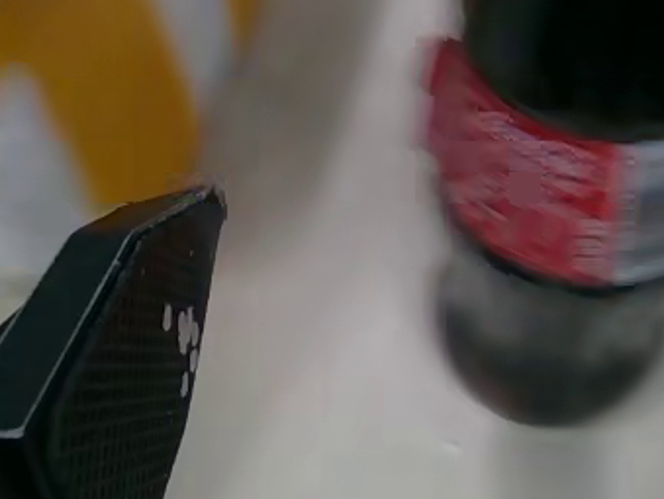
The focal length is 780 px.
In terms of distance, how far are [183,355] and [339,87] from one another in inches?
7.03

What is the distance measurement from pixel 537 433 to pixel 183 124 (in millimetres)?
133

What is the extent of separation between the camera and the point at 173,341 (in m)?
0.083

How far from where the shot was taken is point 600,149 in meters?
0.110

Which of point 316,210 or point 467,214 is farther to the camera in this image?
point 316,210

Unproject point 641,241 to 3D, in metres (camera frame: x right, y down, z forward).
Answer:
(0.051, -0.001, 0.125)

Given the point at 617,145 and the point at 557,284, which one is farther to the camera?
the point at 557,284

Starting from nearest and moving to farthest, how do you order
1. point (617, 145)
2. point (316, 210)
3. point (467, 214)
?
point (617, 145), point (467, 214), point (316, 210)

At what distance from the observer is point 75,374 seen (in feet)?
0.208

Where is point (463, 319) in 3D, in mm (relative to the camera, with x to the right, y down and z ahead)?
(32, 17, 191)

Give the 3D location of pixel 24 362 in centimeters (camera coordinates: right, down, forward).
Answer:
(-2.4, 0.9, 6.3)

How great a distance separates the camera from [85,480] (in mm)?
65

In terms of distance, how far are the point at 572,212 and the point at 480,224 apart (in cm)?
1.8

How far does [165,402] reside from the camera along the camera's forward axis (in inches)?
3.17

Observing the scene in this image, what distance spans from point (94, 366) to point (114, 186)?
0.475ft

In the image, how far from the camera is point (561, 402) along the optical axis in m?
0.188

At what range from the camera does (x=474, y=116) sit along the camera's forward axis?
119 millimetres

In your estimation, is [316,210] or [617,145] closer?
[617,145]

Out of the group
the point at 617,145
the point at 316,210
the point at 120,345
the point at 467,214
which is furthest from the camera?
the point at 316,210

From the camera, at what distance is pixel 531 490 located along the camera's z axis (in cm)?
18.3

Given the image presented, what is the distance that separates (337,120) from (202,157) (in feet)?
0.144

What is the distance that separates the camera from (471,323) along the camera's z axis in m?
0.184
